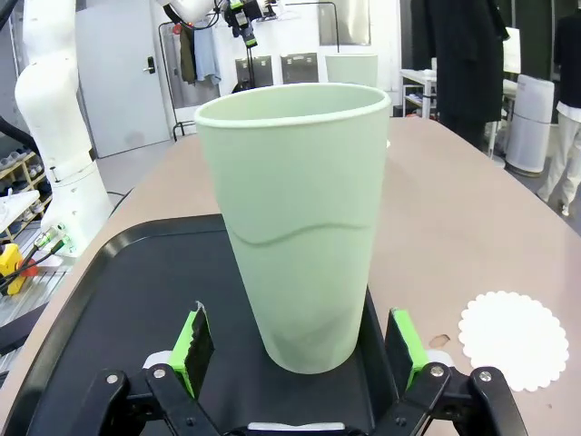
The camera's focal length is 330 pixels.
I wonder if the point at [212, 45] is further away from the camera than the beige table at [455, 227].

Yes

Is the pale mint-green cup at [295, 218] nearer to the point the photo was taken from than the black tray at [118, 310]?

Yes

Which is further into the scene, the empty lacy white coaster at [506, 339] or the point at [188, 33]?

Of the empty lacy white coaster at [506, 339] and the point at [188, 33], the camera is farther from the point at [188, 33].

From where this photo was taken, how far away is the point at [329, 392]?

The z-distance from the camera to the point at [329, 392] is 0.181 m.

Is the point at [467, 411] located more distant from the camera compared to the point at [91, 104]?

No

